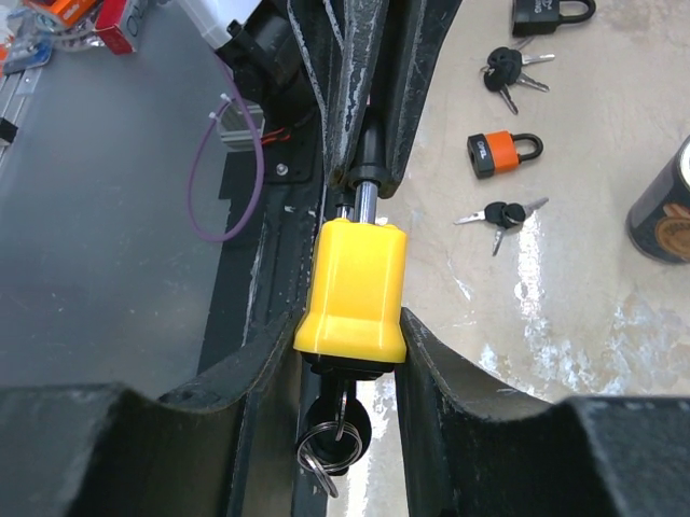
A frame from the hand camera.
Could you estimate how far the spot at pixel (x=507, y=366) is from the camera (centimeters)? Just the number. 37.9
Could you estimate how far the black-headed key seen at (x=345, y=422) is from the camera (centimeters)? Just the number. 11.2
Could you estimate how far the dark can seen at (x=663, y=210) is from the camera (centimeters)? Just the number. 32.5
